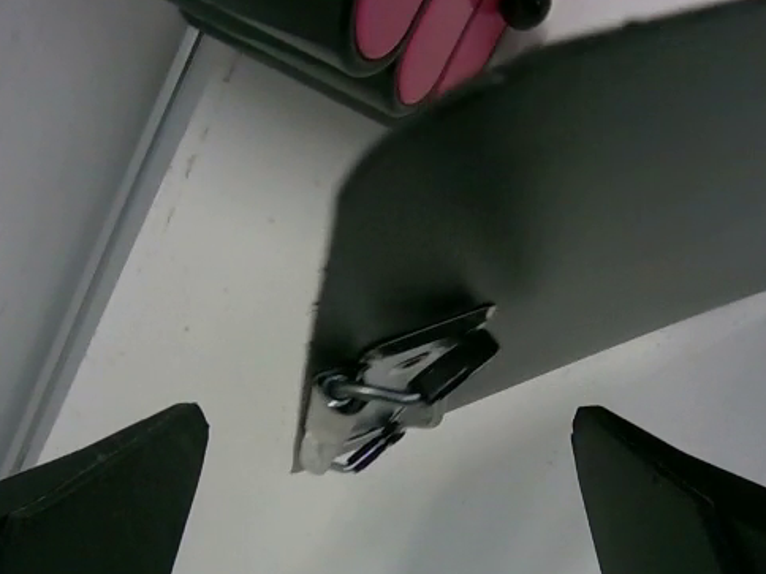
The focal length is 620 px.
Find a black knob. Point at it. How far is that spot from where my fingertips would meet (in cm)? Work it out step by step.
Where the fingertips would meet: pixel (386, 419), depth: about 14.9 cm
Black knob: pixel (524, 7), depth: about 35.1 cm
Ahead = object depth - fingertip depth = 35.1 - 14.9 = 20.2 cm
Right of the fingertips: about 7.1 cm
Down from the fingertips: about -21.3 cm
Straight-line distance = sqrt(ahead^2 + right^2 + down^2) = sqrt(20.2^2 + 7.1^2 + (-21.3)^2) = 30.2 cm
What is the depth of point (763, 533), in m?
0.073
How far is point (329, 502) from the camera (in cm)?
43.7
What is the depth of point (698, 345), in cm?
36.7
